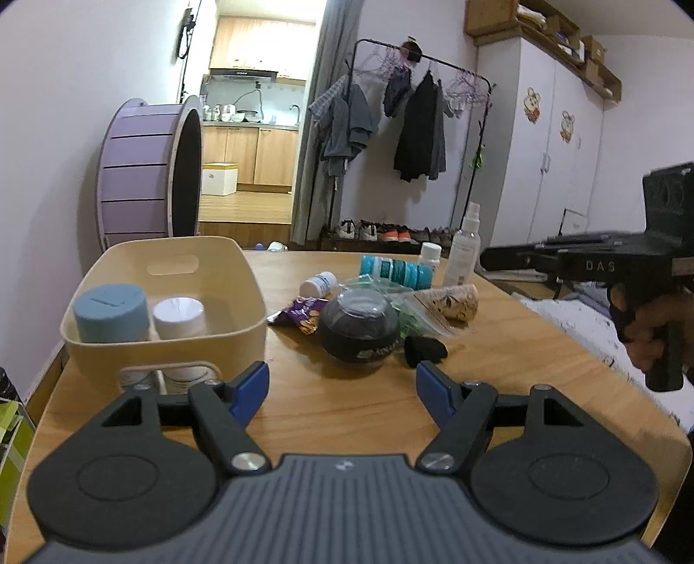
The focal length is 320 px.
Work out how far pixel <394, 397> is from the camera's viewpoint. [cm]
~24.3 cm
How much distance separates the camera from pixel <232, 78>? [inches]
~121.8 in
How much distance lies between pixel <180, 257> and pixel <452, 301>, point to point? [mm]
~310 mm
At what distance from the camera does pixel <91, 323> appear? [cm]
~13.7 cm
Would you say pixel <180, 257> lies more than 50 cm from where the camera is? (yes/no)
No
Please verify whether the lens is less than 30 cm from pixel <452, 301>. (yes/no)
No
